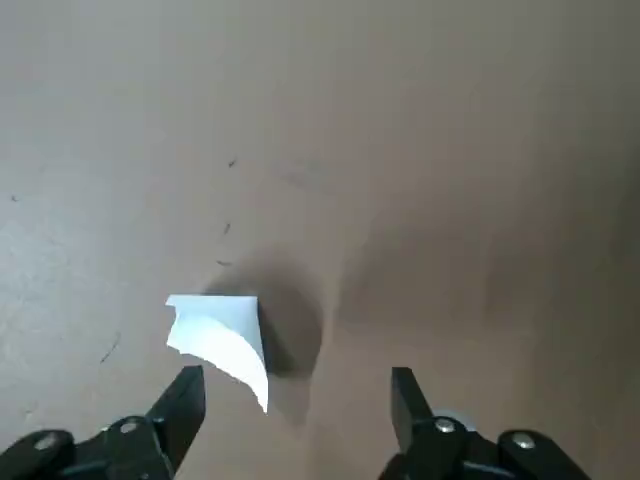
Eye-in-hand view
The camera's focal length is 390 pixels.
The small folded white filter paper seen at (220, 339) is positioned to the gripper's left.
The estimated depth of the small folded white filter paper from the camera is 201 mm.
